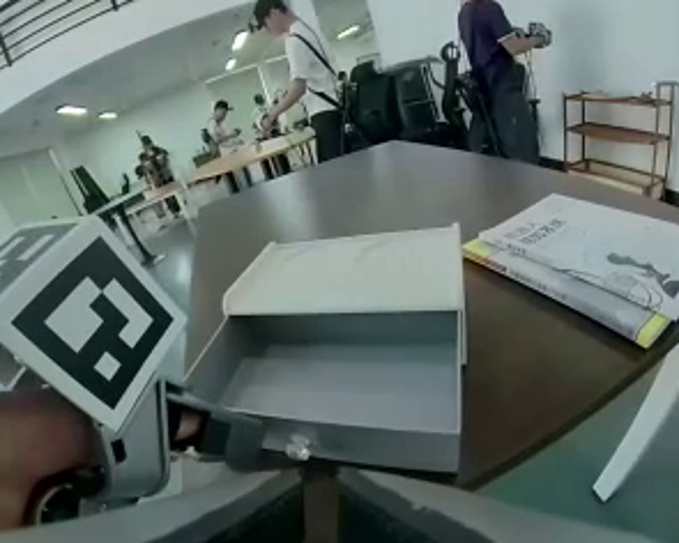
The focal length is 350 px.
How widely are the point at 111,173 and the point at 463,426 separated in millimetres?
5966

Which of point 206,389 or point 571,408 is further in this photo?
point 206,389

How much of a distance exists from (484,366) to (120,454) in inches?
11.74

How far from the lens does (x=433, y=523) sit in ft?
0.219

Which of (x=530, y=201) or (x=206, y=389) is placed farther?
(x=530, y=201)

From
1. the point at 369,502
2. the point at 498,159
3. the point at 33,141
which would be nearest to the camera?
the point at 369,502

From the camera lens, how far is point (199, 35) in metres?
3.777

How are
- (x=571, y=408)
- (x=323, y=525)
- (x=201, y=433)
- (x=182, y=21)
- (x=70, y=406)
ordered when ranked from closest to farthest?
(x=70, y=406), (x=201, y=433), (x=323, y=525), (x=571, y=408), (x=182, y=21)

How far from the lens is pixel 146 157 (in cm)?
430.8

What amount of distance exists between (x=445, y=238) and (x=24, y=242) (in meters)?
0.359

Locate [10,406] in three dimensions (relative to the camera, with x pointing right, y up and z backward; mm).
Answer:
(-131, -51, -98)

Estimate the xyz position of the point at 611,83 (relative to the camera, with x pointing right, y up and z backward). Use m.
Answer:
(1.845, 1.306, -1.924)

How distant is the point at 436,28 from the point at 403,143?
2.861 metres

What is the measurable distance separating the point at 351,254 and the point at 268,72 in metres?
5.538

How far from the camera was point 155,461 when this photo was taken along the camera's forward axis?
123 mm

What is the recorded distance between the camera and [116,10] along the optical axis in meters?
3.078

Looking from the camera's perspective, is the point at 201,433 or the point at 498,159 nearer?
the point at 201,433

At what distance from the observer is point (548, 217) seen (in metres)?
0.474

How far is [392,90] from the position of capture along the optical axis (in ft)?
10.601

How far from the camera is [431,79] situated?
326.0cm

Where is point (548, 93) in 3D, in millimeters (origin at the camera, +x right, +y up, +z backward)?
(1636, 1415, -2394)

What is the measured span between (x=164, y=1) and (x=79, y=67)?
124.8 centimetres

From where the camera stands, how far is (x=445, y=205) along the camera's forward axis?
0.643 m
